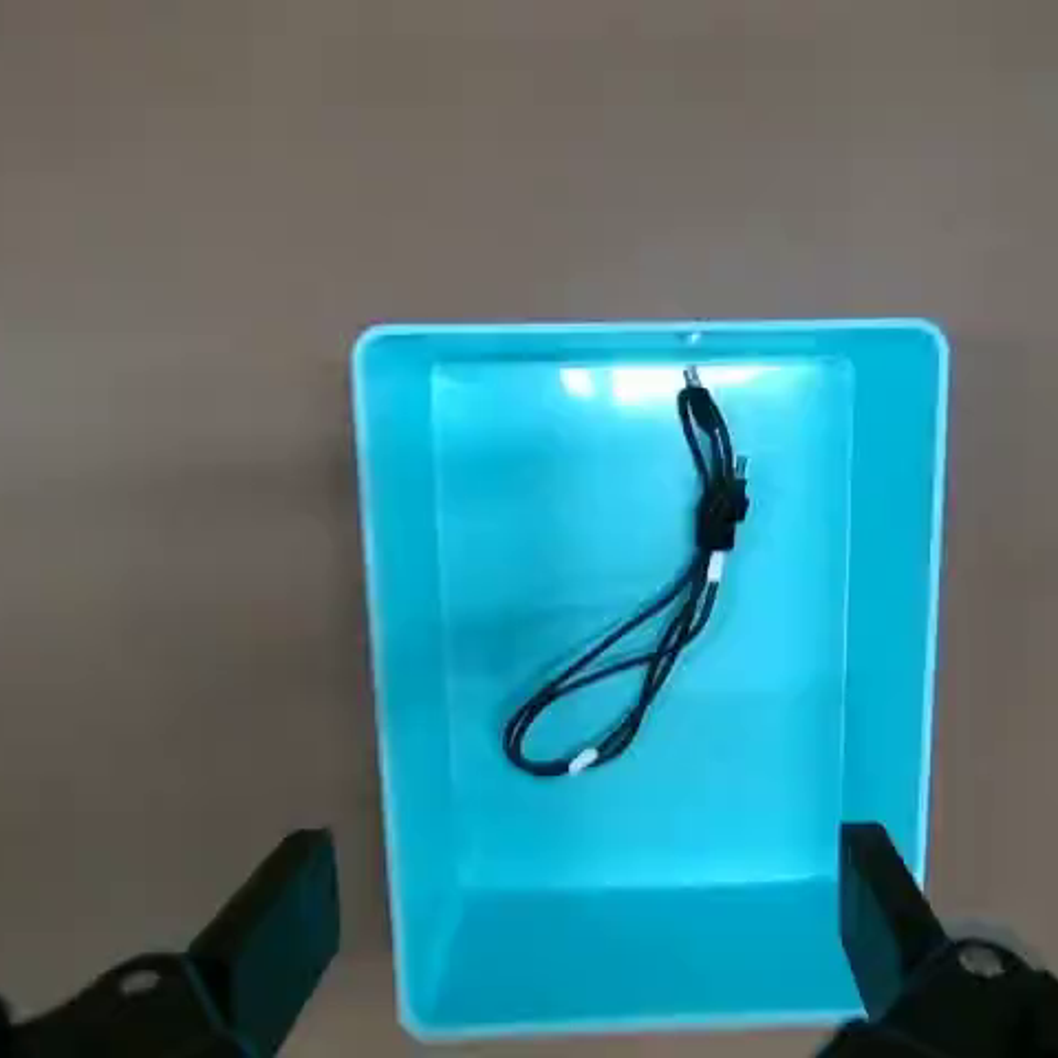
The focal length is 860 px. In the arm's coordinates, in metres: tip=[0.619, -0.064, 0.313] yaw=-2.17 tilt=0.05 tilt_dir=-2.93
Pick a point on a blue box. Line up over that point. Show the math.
Blue box: pixel (651, 891)
Spot straight below the gripper: (607, 550)
Gap right in the image ≈ 0.022 m
Gap up in the image ≈ -0.197 m
Image right, in the arm's axes = (cos(yaw), sin(yaw)) = (cos(-2.17), sin(-2.17)) = (-0.564, -0.826)
Image up, in the arm's axes = (-sin(yaw), cos(yaw)) = (0.826, -0.564)
Move = gap right × image right + gap up × image up = 0.022 × (-0.564, -0.826) + (-0.197) × (0.826, -0.564) = (-0.175, 0.093) m
New position = tip + move = (0.619, -0.064) + (-0.175, 0.093) = (0.444, 0.029) m
Distance to move = √((-0.175)² + 0.093²) = 0.198 m
Lined up already (within 0.02 m)? 0.198 ≥ 0.02, so no
